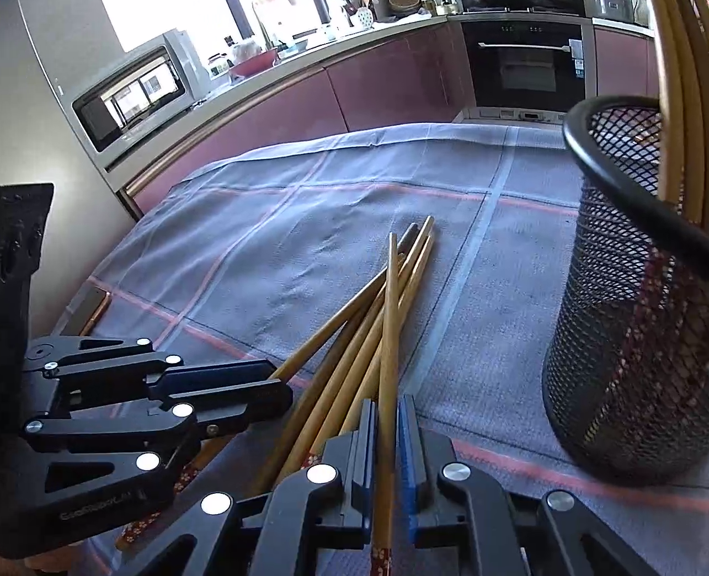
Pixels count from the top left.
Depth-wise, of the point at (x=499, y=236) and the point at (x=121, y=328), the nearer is the point at (x=499, y=236).
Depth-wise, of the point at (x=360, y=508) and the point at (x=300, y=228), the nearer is the point at (x=360, y=508).
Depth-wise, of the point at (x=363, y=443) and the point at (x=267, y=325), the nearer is the point at (x=363, y=443).
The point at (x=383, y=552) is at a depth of 7.9 cm.
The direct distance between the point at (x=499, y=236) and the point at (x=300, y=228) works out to 12.9 cm.
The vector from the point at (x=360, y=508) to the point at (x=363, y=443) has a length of 2.4 cm.
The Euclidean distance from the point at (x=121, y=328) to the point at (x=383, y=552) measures 26.5 cm.
